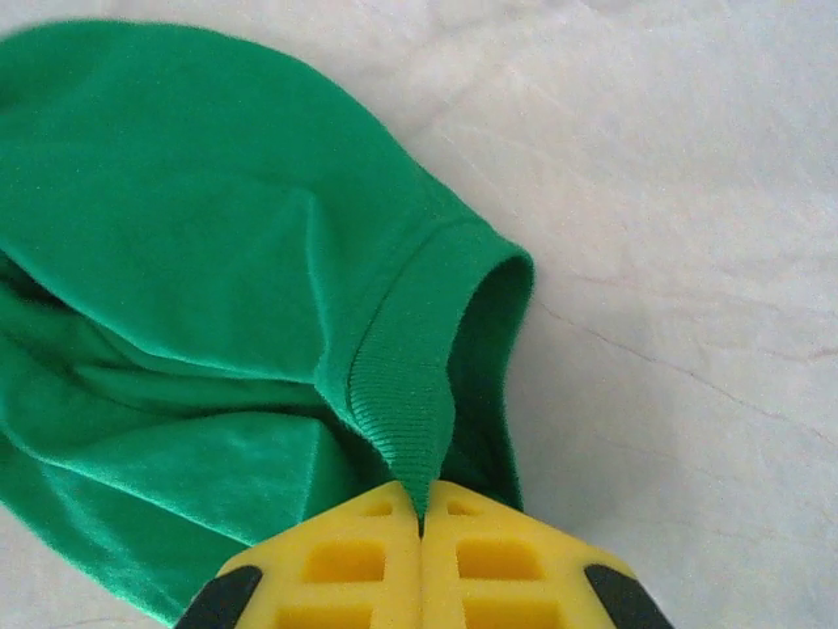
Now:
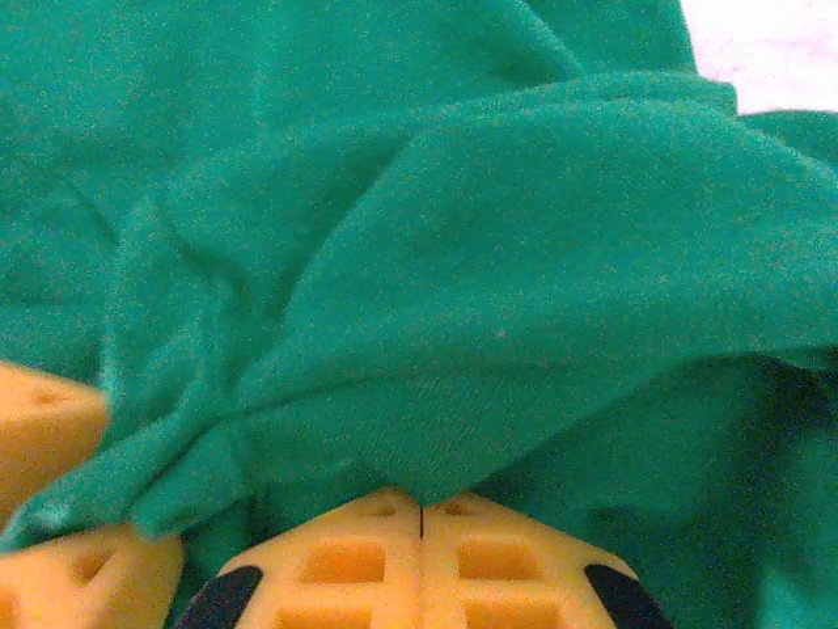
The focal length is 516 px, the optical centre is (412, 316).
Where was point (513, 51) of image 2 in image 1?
[193, 106]
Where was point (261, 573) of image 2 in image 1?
on the gripper
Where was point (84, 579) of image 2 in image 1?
out of view
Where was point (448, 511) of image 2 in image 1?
on the gripper
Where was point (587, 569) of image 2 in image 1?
on the gripper
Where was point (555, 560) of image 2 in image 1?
on the gripper
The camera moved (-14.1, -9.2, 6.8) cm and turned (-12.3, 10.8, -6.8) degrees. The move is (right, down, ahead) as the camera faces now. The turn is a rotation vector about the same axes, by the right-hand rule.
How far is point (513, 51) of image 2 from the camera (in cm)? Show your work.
In image 1: (193, 106)
Lens distortion: small
With the camera's turn undone = (193, 106) rotated by (12.3, -10.8, 6.8) degrees = (67, -112)
Parallax in x = 67 - 513 = -446 px
Pixels from centre = 67 - 412 = -345 px
Depth = (focal length * move right - pixels from centre * move ahead) / parallax = (516 * (-14.1) - (-345) * 6.8) / (-446) = (-7275.6 - (-2346)) / (-446) = -4929.6 / (-446) = 11.1 cm
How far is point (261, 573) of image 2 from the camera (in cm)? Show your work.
In image 1: it moves with the camera, so can't triangulate
Depth by eye ≈ 6.3 cm
